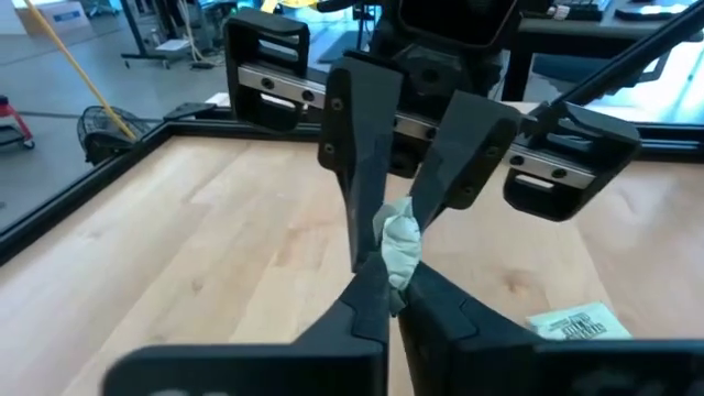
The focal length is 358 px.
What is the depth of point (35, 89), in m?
3.478
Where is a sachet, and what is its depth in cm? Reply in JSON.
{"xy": [395, 276], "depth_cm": 9.1}
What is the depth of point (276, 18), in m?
0.155
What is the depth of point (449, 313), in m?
0.068
